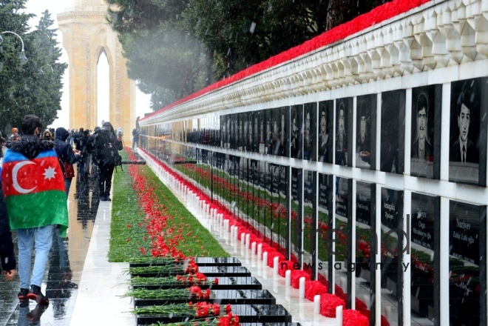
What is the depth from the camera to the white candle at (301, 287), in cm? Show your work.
Edges: (302, 276), (301, 298)
Actual span across the line of sight ≈ 22.9 cm
Apparent span = √((302 - 301)² + (298 - 276)²) = 22 px
Focal length ≈ 940 px
Distance = focal length × actual span / apparent span = 940 × 22.9 / 22 = 978.5 cm
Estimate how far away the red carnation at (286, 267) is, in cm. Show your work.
Edges: (284, 259), (284, 277)
Actual span across the line of sight ≈ 20.8 cm
Apparent span = 277 - 259 = 18 px
Distance = focal length × actual span / apparent span = 940 × 20.8 / 18 = 1086.2 cm
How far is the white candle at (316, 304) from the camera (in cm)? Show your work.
Edges: (317, 294), (316, 314)
Actual span across the line of sight ≈ 18.7 cm
Apparent span = √((317 - 316)² + (314 - 294)²) = 20 px
Distance = focal length × actual span / apparent span = 940 × 18.7 / 20 = 878.9 cm
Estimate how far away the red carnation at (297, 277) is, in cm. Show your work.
Edges: (290, 278), (310, 278)
Actual span across the line of sight ≈ 22.1 cm
Apparent span = 310 - 290 = 20 px
Distance = focal length × actual span / apparent span = 940 × 22.1 / 20 = 1038.7 cm
